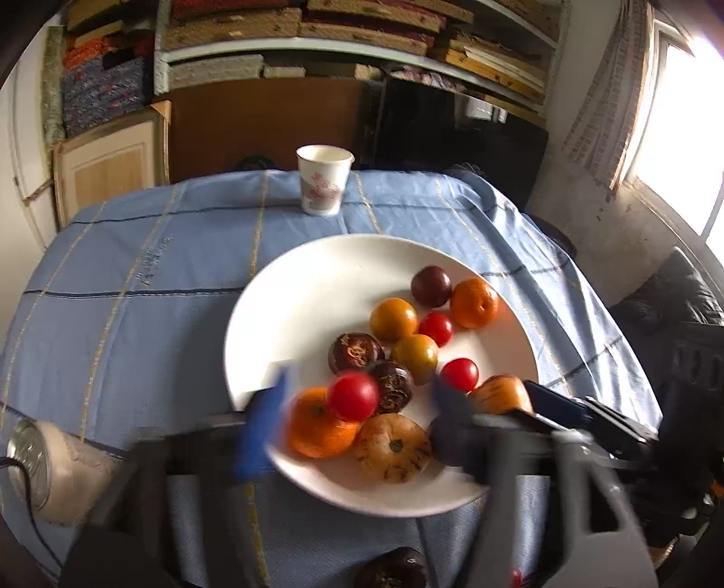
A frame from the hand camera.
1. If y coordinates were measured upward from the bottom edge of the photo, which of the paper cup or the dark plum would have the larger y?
the paper cup
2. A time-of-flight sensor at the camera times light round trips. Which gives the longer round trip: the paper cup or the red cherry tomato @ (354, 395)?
the paper cup
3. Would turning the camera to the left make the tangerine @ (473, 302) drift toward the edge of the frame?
yes
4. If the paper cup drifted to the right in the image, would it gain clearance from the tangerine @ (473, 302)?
no
